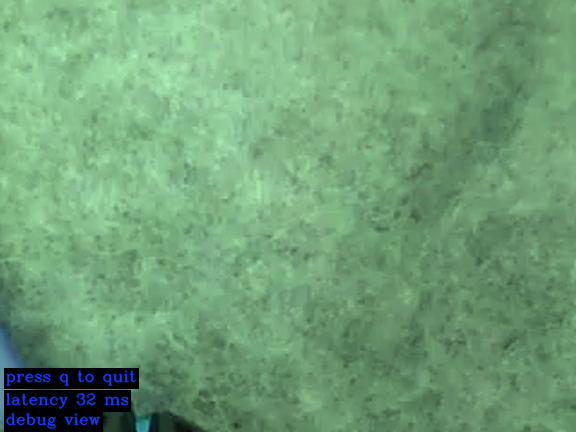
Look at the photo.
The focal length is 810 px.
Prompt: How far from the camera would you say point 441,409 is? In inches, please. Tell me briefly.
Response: Close to 5.5 inches.

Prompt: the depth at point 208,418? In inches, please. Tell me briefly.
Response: Estimated at 5.1 inches.

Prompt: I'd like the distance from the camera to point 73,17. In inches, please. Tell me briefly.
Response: It's about 5.2 inches away.

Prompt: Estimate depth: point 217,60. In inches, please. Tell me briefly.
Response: Looks like 5.4 inches.

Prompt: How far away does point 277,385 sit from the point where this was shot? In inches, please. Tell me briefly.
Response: Maybe 5.3 inches.

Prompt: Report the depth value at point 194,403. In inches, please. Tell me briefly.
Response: Looks like 5.1 inches.

